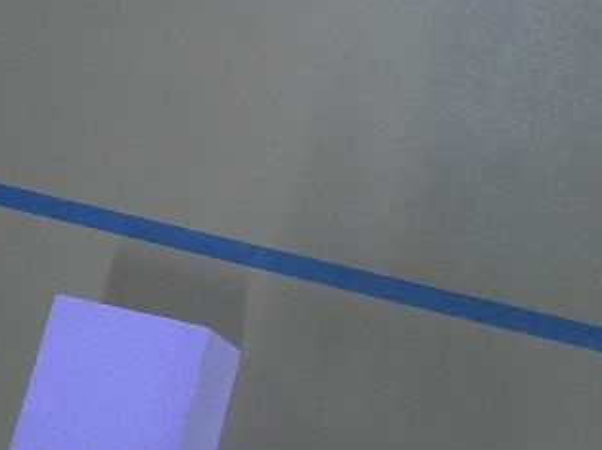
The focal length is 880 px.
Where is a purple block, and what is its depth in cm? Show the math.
Position in the image: (125, 393)
Opposite edges: (33, 373), (222, 421)
Apparent size = √((222 - 33)² + (421 - 373)²) = 195 px
Actual size ≈ 7.7 cm
Distance from the camera = focal length × actual size / apparent size = 880 × 7.7 / 195 = 34.7 cm
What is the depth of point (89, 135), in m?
0.407
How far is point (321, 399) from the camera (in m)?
0.371
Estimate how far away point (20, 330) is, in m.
0.391
